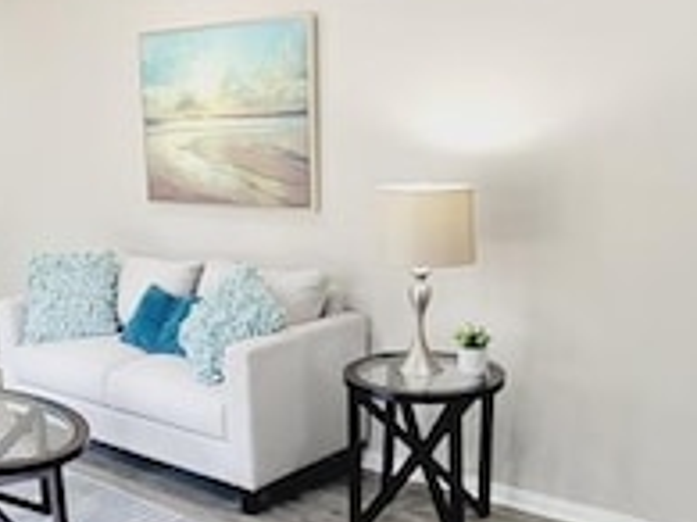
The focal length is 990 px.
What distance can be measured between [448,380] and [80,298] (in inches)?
75.8

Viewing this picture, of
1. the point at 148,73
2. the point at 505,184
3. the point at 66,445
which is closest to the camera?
the point at 66,445

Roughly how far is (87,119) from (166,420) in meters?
1.92

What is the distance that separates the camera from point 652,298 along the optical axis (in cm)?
341

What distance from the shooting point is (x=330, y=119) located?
13.5ft

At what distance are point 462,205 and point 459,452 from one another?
2.66ft

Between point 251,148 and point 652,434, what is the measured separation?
6.53ft

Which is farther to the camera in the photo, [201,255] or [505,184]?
[201,255]

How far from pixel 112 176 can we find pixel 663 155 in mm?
2747

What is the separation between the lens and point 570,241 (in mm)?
3543

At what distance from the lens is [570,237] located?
3.54 metres

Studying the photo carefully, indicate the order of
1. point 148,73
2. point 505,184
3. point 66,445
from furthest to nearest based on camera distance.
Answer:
point 148,73
point 505,184
point 66,445

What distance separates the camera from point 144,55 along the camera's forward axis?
4641mm

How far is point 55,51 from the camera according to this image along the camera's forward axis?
5086mm

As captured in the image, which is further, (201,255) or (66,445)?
(201,255)

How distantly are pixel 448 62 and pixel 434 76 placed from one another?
0.08 meters

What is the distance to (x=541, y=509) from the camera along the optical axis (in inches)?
147

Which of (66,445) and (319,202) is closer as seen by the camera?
(66,445)

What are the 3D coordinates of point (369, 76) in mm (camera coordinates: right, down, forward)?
(57, -701, 3965)

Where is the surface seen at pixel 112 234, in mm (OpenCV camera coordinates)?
(-1240, -137, 5059)

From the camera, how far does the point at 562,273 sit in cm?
358

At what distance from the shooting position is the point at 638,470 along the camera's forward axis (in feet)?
11.6

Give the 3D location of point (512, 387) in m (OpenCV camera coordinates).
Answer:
(0.59, 0.48, 3.78)
